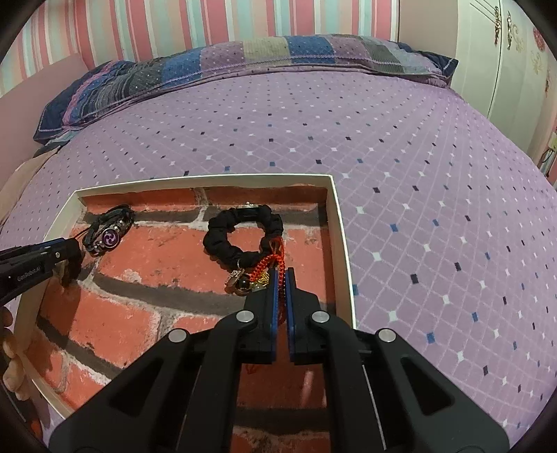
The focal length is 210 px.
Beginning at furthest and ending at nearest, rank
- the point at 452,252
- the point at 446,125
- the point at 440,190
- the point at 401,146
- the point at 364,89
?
the point at 364,89 → the point at 446,125 → the point at 401,146 → the point at 440,190 → the point at 452,252

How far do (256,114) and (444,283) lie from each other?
364 mm

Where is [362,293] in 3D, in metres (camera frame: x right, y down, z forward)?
(0.061, 0.052, 0.142)

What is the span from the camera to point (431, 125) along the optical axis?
0.325 m

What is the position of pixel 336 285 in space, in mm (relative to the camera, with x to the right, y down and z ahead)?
(40, 43, 138)

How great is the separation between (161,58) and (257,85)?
0.972 metres

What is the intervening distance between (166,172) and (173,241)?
12.0 cm

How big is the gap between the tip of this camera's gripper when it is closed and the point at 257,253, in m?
0.028

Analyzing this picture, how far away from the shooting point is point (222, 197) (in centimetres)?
19.6

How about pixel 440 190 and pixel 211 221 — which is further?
pixel 440 190

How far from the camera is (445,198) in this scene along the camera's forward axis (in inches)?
7.68

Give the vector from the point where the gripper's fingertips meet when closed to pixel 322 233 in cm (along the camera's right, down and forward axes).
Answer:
(3.6, -2.7, 4.6)

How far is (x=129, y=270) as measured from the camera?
6.21 inches

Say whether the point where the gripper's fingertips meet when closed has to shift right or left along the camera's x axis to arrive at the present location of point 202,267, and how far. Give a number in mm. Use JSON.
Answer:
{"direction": "left", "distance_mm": 61}

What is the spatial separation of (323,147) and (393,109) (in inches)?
10.31

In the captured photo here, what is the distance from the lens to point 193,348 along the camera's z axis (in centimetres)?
5.9

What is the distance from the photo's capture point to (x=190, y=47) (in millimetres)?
956

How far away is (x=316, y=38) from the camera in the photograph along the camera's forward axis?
23.90 inches

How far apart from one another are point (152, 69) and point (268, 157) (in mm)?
822

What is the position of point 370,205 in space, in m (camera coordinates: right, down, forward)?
(0.090, -0.016, 0.195)

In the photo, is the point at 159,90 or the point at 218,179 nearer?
the point at 218,179

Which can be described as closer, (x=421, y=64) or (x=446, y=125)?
(x=446, y=125)

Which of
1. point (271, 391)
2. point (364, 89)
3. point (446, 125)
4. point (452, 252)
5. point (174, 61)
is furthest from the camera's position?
point (174, 61)

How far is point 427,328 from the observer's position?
115 mm

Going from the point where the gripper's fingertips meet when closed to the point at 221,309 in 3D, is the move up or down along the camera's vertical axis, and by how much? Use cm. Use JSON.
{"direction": "down", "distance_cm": 2.5}

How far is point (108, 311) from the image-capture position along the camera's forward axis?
13.1cm

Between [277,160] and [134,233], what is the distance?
18.0 cm
